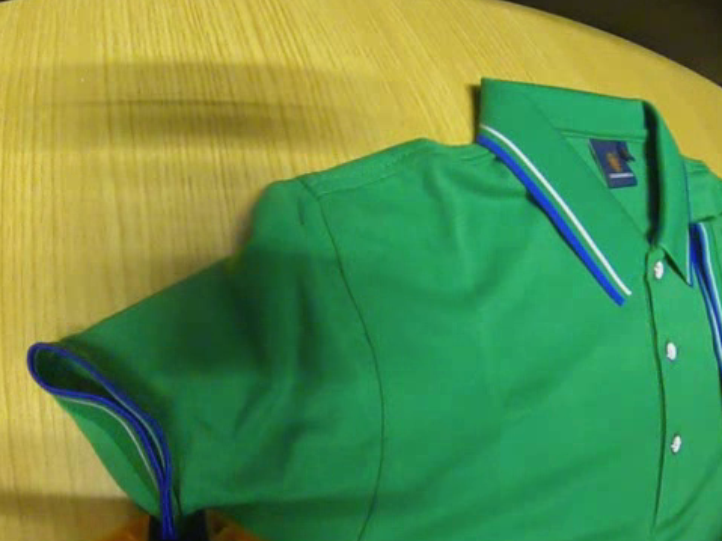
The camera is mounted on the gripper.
(1) For this image, determine the depth of the point at x=284, y=55. (Unit: inches)
Solution: 7.5 in
(2) Is the point at x=528, y=29 further away from the camera than the point at x=309, y=237?
Solution: yes
(3) I need to know which is nearer the camera, the point at x=553, y=345 or the point at x=88, y=243.
Solution: the point at x=88, y=243
(4) What is the distance between the camera and the point at x=122, y=41, in inches?
Solution: 6.7 in
(5) How far does the point at x=380, y=379 lie from the point of view of this shot, in inches?
Solution: 6.2 in
